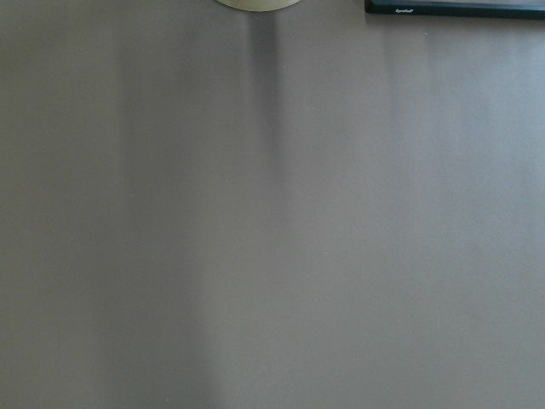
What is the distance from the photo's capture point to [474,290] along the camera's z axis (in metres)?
0.35

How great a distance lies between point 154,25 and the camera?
0.34m

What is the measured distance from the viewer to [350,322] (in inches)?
13.68

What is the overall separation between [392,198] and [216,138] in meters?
0.17

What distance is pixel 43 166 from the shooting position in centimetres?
33.6

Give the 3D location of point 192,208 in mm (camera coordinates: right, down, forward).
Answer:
(-70, 4, 343)

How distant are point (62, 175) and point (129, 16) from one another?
0.491 feet

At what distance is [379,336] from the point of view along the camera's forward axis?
349 millimetres

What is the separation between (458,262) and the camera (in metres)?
0.35

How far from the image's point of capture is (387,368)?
1.143 ft

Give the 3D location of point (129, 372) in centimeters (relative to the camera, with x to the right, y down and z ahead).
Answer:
(-12.3, 14.5, 33.5)

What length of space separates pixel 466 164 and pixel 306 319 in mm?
200

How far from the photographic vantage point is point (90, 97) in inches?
13.40

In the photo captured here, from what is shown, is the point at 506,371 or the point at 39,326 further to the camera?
the point at 506,371

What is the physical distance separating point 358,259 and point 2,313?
30.9 cm

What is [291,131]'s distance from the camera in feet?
1.15

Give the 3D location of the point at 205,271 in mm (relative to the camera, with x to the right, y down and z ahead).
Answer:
(-59, 59, 342)

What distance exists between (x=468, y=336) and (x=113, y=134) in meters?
0.36

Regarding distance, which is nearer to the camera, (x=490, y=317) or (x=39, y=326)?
(x=39, y=326)

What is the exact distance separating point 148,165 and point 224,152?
0.218ft
